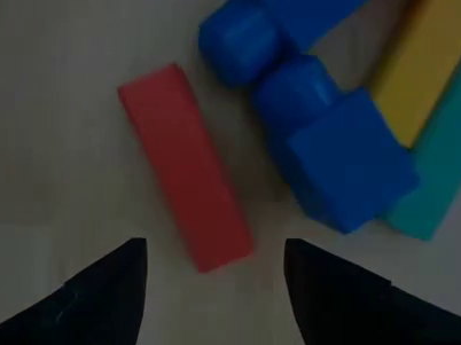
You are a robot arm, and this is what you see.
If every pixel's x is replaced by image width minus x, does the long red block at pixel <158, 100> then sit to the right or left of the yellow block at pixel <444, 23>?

right

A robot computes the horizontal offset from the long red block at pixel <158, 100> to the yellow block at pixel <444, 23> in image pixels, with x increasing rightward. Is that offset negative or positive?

positive

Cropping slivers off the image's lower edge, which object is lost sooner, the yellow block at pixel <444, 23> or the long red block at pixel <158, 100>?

the long red block

